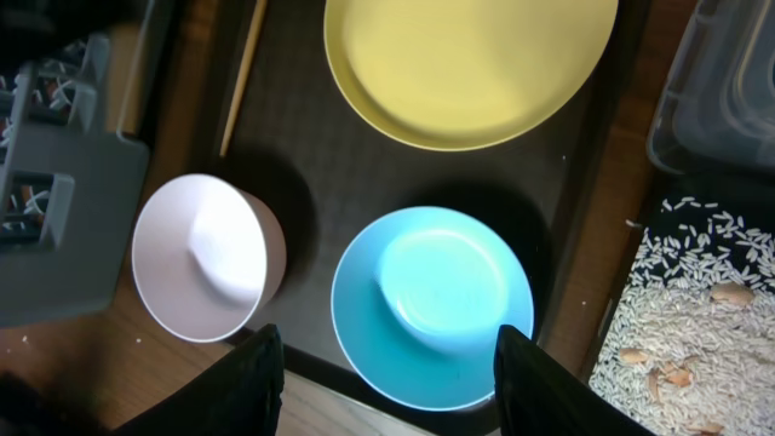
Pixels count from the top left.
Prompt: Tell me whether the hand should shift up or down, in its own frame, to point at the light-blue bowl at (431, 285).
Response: down

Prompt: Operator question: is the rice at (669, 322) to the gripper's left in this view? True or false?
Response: False.

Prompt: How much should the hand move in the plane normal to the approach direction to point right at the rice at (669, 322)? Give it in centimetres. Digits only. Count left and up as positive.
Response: [-17.0, -8.3]

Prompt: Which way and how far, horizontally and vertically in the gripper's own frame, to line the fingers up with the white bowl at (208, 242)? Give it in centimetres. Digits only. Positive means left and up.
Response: [+14.7, -8.5]

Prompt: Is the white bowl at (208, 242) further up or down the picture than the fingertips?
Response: Up.

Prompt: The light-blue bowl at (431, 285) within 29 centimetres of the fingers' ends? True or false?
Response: True.

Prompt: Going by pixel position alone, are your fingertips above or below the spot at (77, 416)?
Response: Above.

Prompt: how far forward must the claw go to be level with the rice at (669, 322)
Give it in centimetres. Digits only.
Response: 11.5

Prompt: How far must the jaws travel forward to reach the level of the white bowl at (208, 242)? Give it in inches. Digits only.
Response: 8.5

